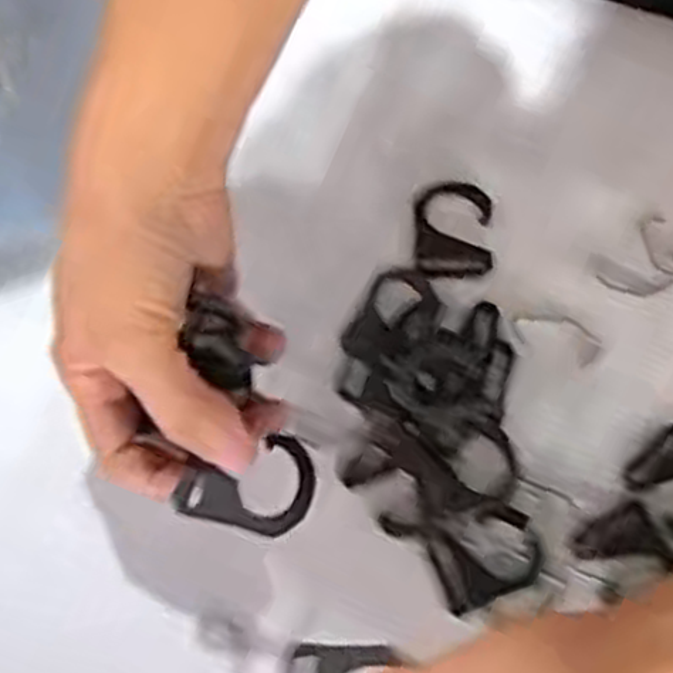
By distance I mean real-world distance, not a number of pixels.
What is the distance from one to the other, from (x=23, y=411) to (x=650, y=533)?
0.859 ft

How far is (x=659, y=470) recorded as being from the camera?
418mm

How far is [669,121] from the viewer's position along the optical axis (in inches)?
18.26

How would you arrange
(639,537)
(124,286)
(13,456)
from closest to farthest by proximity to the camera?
1. (124,286)
2. (639,537)
3. (13,456)

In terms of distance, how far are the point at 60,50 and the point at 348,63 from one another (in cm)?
12.4

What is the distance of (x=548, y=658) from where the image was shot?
0.909ft

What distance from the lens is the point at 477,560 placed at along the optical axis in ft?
1.362

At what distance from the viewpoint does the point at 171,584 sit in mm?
436

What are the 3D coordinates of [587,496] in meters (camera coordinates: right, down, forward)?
(0.100, 0.063, 0.417)

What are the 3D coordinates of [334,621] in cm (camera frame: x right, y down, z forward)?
(0.0, 11.0, 41.9)

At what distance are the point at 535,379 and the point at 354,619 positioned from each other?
0.119 meters

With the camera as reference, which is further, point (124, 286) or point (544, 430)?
point (544, 430)

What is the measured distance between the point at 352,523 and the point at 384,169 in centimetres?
15.1

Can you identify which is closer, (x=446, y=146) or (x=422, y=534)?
(x=422, y=534)

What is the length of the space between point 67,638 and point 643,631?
0.826ft

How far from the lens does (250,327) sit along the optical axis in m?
0.389

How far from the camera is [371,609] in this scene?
16.47 inches

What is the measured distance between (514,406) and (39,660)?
0.691 ft

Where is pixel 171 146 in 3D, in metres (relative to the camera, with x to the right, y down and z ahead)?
(-0.052, -0.060, 0.347)

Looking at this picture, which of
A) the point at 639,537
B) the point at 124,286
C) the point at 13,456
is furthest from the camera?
the point at 13,456

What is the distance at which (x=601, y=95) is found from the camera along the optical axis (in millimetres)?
472

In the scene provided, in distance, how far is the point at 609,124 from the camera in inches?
18.34

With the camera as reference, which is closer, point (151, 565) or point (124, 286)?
point (124, 286)
